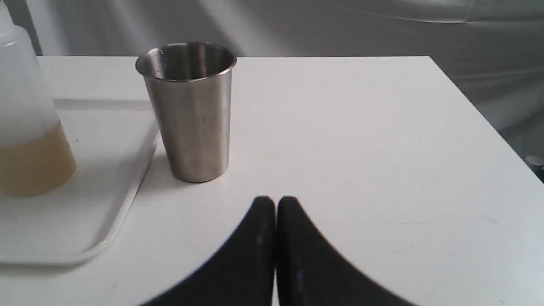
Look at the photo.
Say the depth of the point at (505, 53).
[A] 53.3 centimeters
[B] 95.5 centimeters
[B]
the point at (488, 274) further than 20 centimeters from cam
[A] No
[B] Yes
[B]
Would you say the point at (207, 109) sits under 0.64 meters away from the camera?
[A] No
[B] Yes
[B]
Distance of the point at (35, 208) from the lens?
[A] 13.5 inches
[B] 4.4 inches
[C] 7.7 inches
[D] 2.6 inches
[A]
